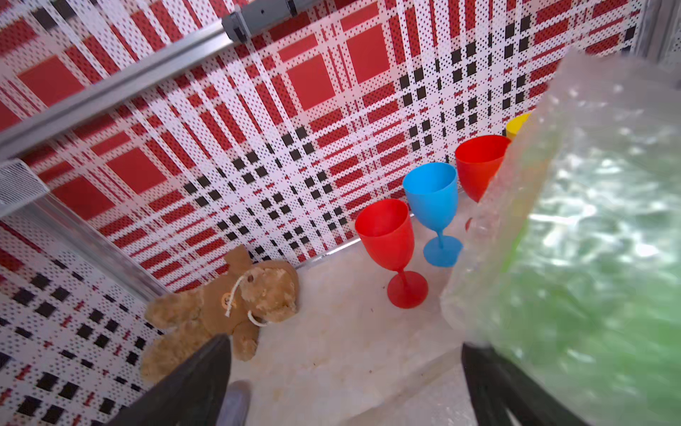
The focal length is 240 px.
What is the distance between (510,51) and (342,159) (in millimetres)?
397

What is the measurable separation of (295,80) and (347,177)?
0.218 m

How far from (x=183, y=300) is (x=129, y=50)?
42.9 centimetres

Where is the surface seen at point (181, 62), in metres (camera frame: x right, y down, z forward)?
(-0.250, -0.213, 0.366)

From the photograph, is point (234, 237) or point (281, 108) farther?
point (234, 237)

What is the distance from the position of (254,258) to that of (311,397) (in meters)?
0.349

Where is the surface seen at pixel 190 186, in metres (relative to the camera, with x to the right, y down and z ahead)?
(-0.317, -0.047, 0.492)

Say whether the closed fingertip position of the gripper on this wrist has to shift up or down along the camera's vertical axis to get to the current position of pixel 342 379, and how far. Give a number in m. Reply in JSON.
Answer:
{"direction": "down", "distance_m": 0.194}

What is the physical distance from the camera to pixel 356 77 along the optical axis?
454 mm

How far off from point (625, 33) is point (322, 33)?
0.636 m

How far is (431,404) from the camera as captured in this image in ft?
1.007

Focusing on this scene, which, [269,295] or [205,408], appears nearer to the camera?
[205,408]

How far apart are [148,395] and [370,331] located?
0.390 m

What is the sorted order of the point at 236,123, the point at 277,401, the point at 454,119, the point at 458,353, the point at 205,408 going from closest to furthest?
the point at 205,408
the point at 458,353
the point at 277,401
the point at 236,123
the point at 454,119

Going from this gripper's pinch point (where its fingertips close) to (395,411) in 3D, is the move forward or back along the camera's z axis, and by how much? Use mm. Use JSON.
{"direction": "forward", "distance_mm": 221}

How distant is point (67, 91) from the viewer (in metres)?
0.371

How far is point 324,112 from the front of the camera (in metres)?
0.475

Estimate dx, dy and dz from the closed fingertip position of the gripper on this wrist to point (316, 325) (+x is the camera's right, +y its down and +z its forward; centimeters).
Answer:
(-5.2, 15.6, 36.5)

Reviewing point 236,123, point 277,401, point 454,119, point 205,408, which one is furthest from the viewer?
point 454,119

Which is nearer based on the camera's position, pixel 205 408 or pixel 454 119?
pixel 205 408

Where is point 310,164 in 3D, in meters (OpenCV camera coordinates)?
(-0.074, -0.095, 0.526)

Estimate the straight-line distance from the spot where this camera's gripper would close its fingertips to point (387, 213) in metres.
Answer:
0.304

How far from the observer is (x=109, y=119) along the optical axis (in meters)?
0.404

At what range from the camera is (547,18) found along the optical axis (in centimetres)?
46.3

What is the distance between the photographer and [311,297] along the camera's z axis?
51.8 centimetres

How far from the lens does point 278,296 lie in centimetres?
47.1

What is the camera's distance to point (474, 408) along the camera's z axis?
86 millimetres
